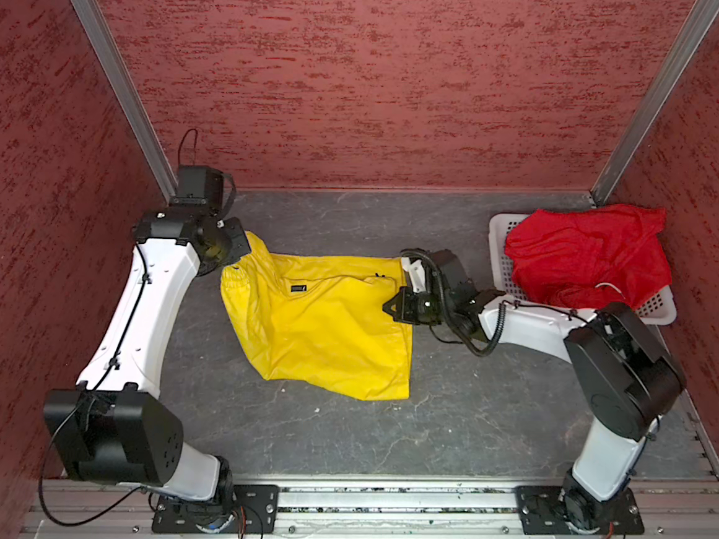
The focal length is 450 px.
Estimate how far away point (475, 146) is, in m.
1.159
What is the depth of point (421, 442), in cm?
82.9
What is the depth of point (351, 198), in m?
1.236
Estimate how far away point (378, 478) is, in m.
0.801
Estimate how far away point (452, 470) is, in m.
0.800
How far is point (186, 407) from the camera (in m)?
0.862
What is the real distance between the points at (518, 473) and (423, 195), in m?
0.705
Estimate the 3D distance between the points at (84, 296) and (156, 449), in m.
0.600
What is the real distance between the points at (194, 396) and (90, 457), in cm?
46.9
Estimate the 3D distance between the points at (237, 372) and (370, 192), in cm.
60.0
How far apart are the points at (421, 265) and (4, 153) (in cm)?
68.3
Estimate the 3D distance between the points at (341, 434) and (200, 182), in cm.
52.9
